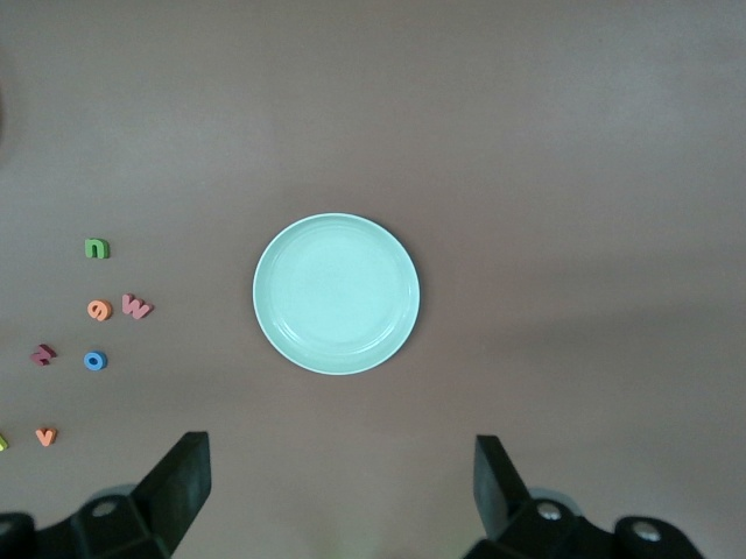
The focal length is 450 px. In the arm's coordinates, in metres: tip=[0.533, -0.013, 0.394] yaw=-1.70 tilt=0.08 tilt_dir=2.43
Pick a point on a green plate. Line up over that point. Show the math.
Green plate: pixel (335, 291)
Spot straight below the gripper: (377, 271)
Offset right in the image: about -0.053 m
Offset up in the image: about -0.025 m
Image right, in the arm's axes = (cos(yaw), sin(yaw)) = (cos(-1.70), sin(-1.70)) = (-0.129, -0.992)
Image up, in the arm's axes = (-sin(yaw), cos(yaw)) = (0.992, -0.129)
Move = offset right * image right + offset up * image up = -0.053 * (-0.129, -0.992) + (-0.025) * (0.992, -0.129) = (-0.018, 0.056) m
Goal = tip + move = (0.533, -0.013) + (-0.018, 0.056) = (0.515, 0.043) m
Distance to move = sqrt((-0.018)^2 + 0.056^2) = 0.059 m
Lined up to begin with (within 0.02 m)? 0.059 >= 0.02, so no
